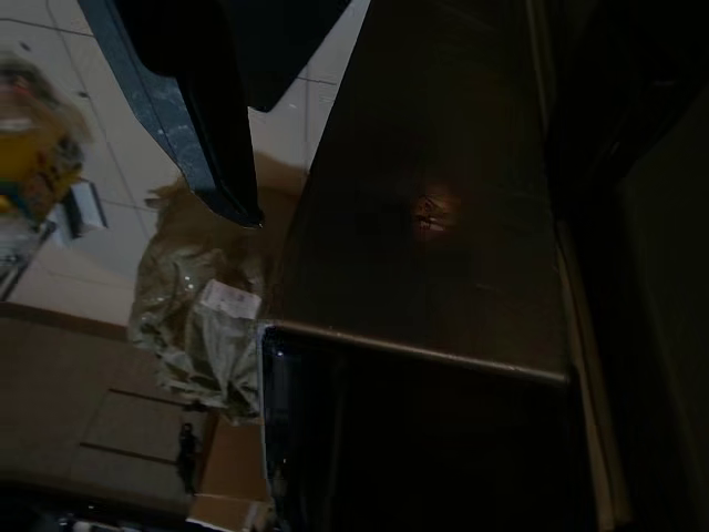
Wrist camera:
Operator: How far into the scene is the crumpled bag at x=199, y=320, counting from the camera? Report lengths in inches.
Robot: I'd estimate 36.1 inches.
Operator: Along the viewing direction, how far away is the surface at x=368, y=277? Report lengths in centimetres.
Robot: I'd say 6.6 centimetres.
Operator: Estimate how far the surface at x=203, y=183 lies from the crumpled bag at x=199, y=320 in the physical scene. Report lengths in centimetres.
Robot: Roughly 89.5 centimetres.
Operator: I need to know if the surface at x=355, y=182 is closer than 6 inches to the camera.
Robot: Yes
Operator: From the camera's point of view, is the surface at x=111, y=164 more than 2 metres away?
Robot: No
